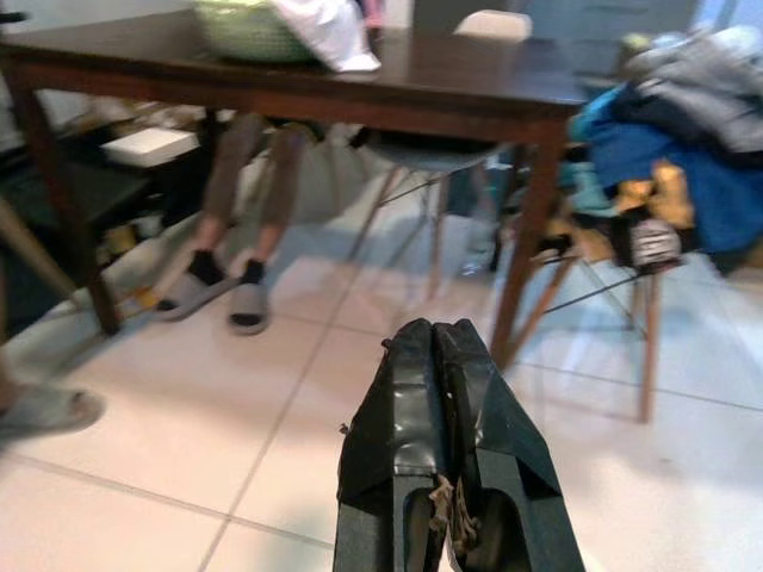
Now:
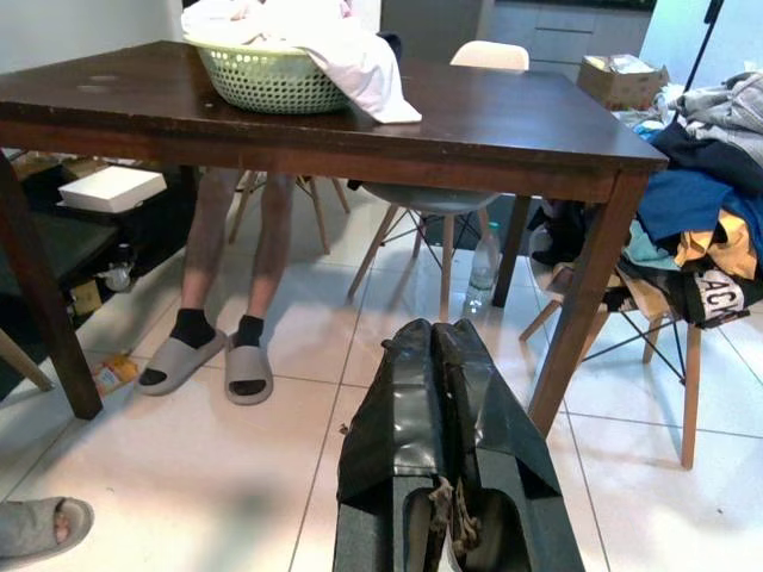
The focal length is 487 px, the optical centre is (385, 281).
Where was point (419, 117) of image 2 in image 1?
[375, 66]
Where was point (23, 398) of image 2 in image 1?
[62, 315]
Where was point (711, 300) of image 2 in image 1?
[648, 246]
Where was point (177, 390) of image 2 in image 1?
[186, 318]
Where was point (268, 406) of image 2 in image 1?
[265, 338]
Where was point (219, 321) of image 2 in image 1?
[232, 266]
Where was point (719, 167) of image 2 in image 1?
[663, 121]
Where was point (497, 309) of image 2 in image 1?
[492, 273]
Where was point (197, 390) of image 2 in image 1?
[203, 319]
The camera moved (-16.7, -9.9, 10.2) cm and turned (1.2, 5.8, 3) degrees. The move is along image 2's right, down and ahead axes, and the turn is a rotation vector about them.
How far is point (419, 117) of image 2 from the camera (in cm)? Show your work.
Match in image 1: (375, 66)
Lens distortion: small
Without the rotation = (375, 66) rotated by (-1.2, -5.8, -3) degrees = (315, 78)
Parallax in x = 315 − 419 = -104 px
Pixels from centre = 315 − 385 = -70 px
Depth = (focal length × move right − pixels from centre × move ahead) ÷ parallax = (487 × (-16.7) − (-70) × 10.2) ÷ (-104) = (-8132.9 − (-714)) ÷ (-104) = -7418.9 ÷ (-104) = 71.3 cm
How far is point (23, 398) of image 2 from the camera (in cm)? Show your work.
Match in image 1: (62, 315)
Lens distortion: small
Without the rotation = (62, 315) rotated by (-1.2, -5.8, -3) degrees = (-12, 348)
Parallax in y = 348 − 398 = -50 px
Pixels from centre = 348 − 281 = 67 px
Depth = (focal length × move down − pixels from centre × move ahead) ÷ parallax = (487 × (-9.9) − 67 × 10.2) ÷ (-50) = (-4821.3 − 683.4) ÷ (-50) = -5504.7 ÷ (-50) = 110.1 cm
